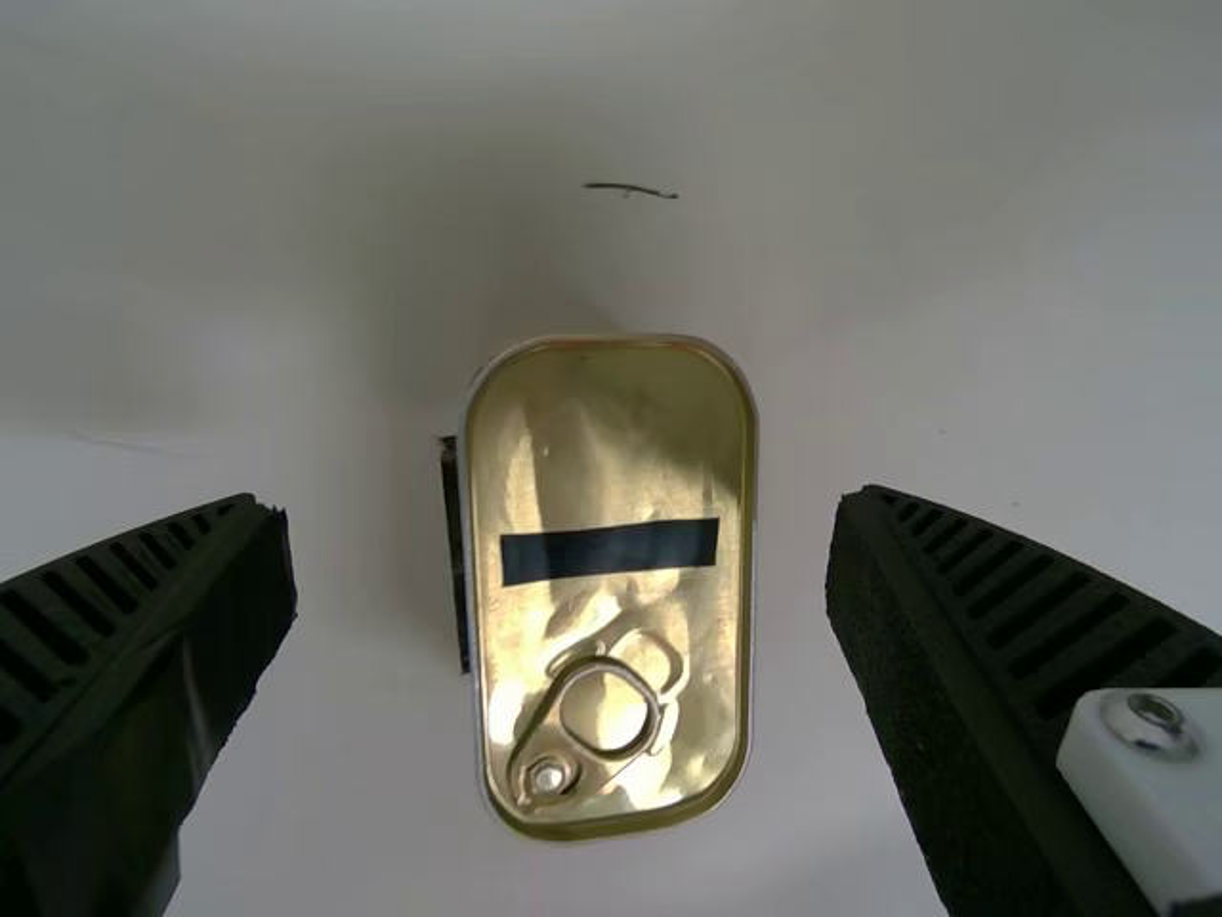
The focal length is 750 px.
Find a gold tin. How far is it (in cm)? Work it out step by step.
Location: (611, 459)
Edge pixels: (596, 336), (610, 835)
Apparent size = sqrt((610 - 596)^2 + (835 - 336)^2) = 499 px
Real size ≈ 9.9 cm
Distance from the camera = focal length * real size / apparent size = 750 * 9.9 / 499 = 14.9 cm
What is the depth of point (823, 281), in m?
0.194
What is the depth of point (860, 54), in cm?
18.6
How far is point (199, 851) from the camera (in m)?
0.179
